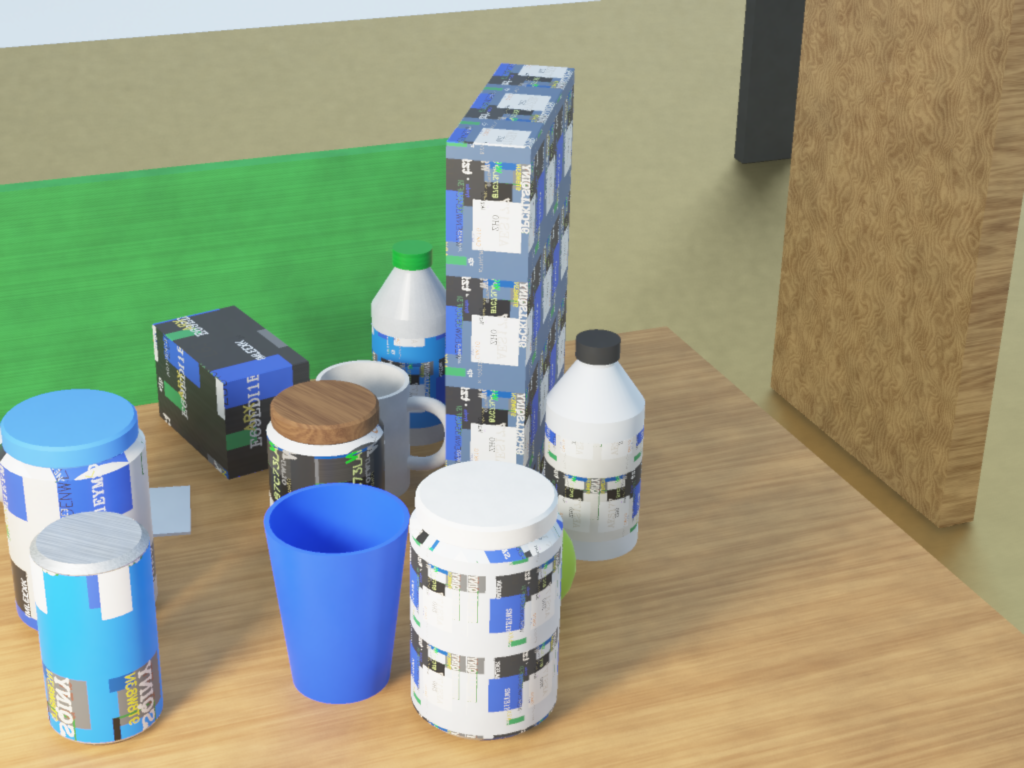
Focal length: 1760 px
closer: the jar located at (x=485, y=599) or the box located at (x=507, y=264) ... the jar
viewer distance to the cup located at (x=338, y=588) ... 1008 mm
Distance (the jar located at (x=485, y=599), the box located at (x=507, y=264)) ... 248 mm
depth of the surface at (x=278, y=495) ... 1192 mm
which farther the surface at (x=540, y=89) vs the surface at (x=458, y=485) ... the surface at (x=540, y=89)
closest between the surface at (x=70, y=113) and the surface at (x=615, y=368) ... the surface at (x=615, y=368)
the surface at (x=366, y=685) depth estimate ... 1055 mm
